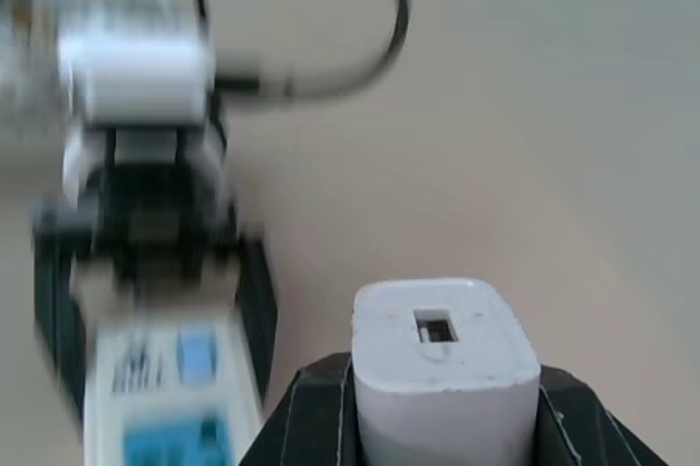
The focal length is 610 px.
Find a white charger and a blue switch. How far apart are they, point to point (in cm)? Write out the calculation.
White charger: pixel (444, 357), depth ≈ 7.4 cm
Blue switch: pixel (197, 341), depth ≈ 21.0 cm
Gap across the image ≈ 7.1 cm
Depth gap = 21.0 - 7.4 = 13.6 cm
Total distance = √(gap across the image² + depth gap²) = √(7.1² + 13.6²) = 15.3 cm
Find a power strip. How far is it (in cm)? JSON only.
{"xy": [173, 409], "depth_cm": 19.3}
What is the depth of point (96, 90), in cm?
20.0
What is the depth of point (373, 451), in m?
0.073
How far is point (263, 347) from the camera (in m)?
0.226
